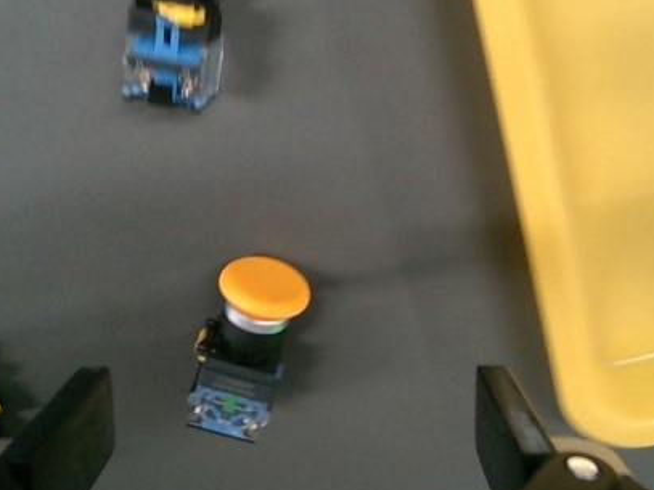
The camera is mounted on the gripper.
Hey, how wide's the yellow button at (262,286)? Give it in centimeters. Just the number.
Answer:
3.9
